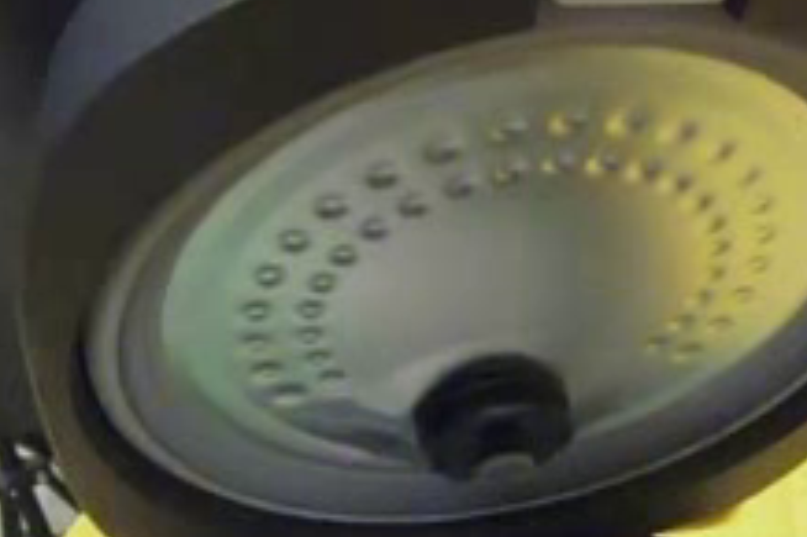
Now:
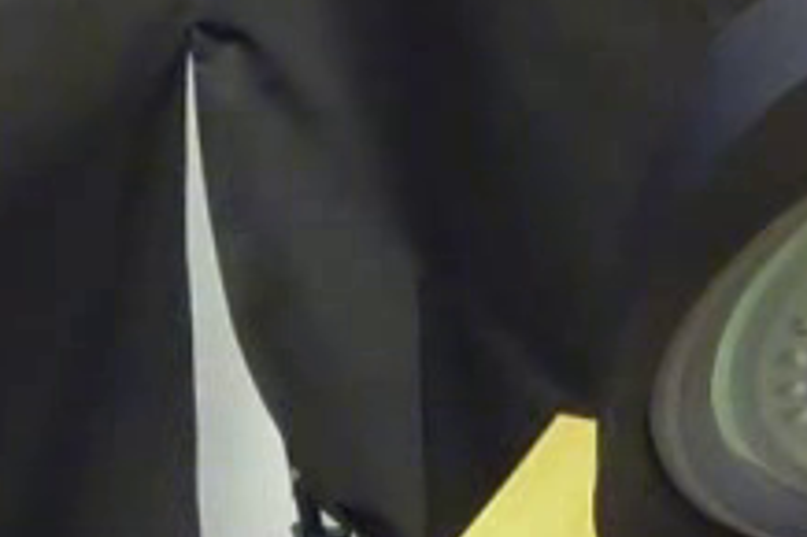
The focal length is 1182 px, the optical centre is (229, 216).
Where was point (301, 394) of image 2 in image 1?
out of view
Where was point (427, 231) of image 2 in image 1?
hidden
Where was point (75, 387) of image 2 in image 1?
out of view
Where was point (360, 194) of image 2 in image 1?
out of view
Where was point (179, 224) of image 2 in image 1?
out of view
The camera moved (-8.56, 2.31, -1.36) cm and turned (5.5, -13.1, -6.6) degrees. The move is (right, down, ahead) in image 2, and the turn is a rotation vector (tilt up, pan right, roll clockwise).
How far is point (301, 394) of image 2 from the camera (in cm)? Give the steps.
Same point in image 1: out of view, so can't triangulate
Depth: about 123.2 cm
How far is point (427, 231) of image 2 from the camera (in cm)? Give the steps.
Same point in image 1: hidden, so can't triangulate
Depth: about 115.4 cm
